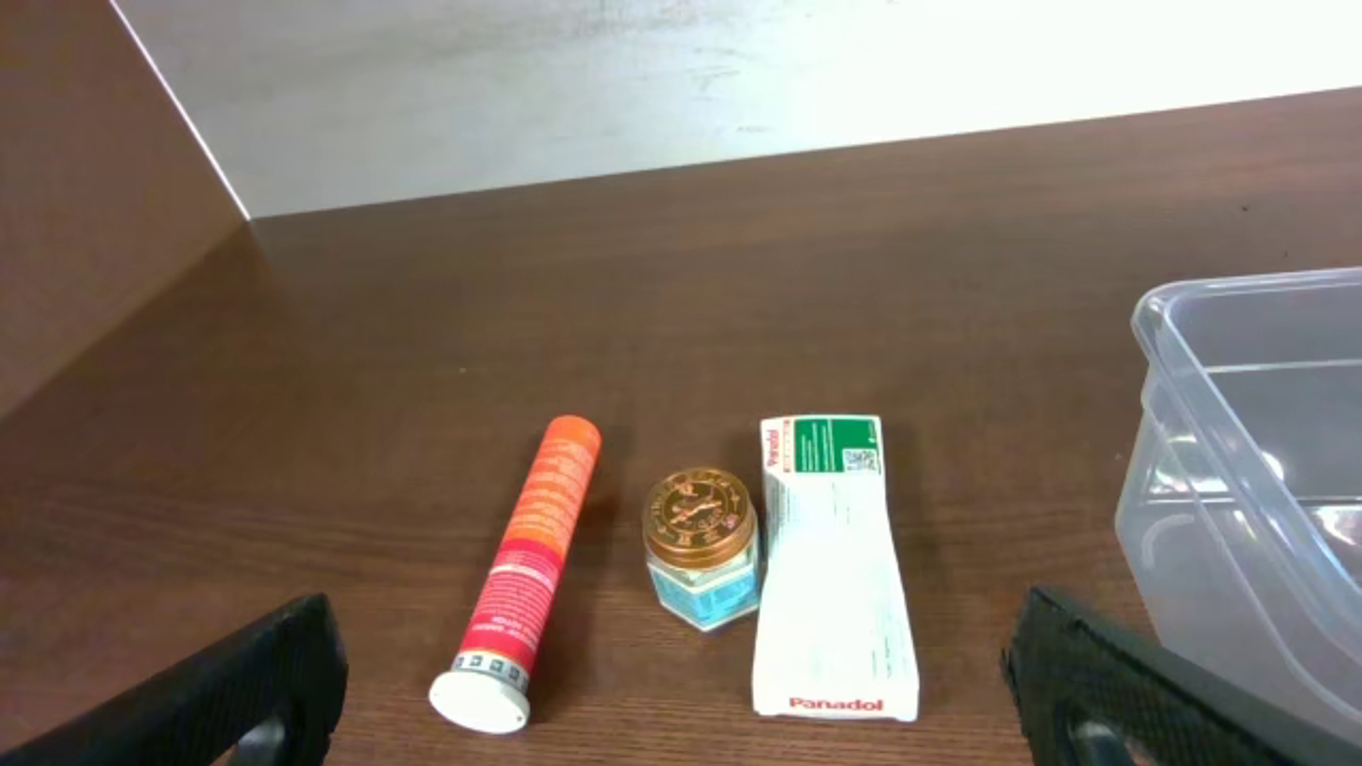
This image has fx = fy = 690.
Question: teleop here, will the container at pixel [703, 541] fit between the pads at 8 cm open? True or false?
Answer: true

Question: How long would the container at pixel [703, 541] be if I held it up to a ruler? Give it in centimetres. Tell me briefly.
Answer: 6.1 cm, roughly.

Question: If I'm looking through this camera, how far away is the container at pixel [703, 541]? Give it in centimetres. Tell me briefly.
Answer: About 23.6 cm.

